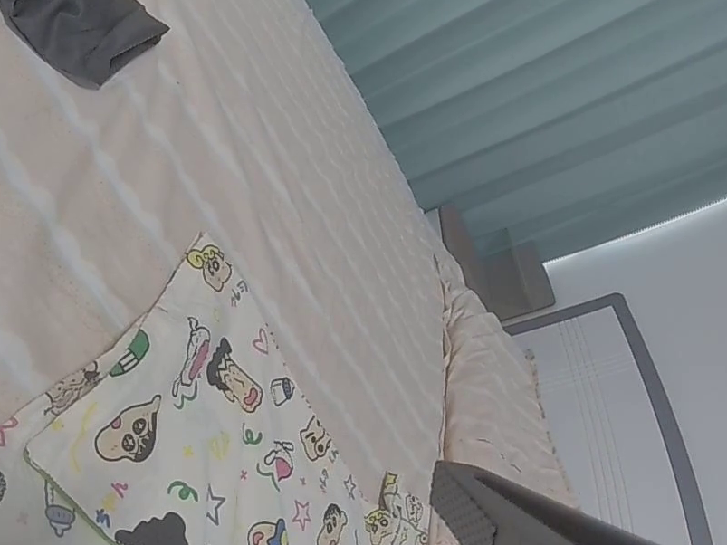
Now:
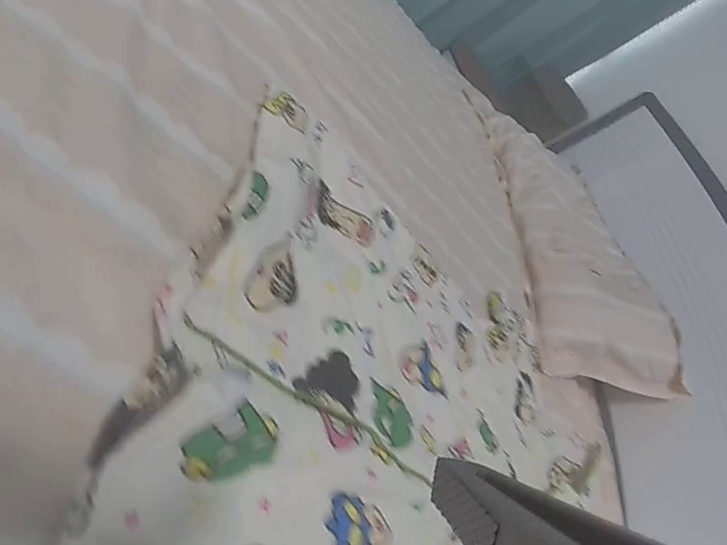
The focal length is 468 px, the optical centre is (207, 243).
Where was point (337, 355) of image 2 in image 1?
[173, 518]
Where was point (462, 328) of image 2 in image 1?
[334, 509]
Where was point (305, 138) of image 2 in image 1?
[218, 297]
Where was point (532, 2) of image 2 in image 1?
[528, 183]
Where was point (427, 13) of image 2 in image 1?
[423, 171]
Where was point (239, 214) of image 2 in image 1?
[107, 369]
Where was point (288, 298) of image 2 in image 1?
[139, 453]
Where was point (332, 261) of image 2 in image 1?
[202, 425]
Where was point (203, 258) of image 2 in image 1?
[59, 402]
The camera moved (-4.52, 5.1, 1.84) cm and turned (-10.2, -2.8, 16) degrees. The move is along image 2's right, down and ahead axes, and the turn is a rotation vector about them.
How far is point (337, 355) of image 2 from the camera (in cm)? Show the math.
Same point in image 1: (173, 518)
Lens distortion: too large to triangulate
Estimated depth: about 27.6 cm
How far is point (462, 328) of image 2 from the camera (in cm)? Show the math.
Same point in image 1: (334, 509)
Lens distortion: too large to triangulate
Estimated depth: about 40.2 cm
